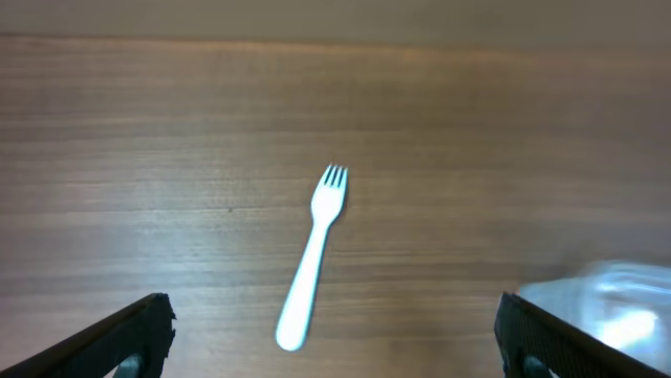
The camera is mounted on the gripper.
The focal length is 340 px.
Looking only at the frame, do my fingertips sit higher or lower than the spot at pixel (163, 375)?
The fingertips are higher in the frame.
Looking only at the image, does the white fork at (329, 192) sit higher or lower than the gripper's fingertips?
In the image, the white fork at (329, 192) appears higher than the gripper's fingertips.
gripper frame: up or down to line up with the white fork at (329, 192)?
Move down.
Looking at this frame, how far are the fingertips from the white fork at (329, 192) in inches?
Close to 8.5 inches.
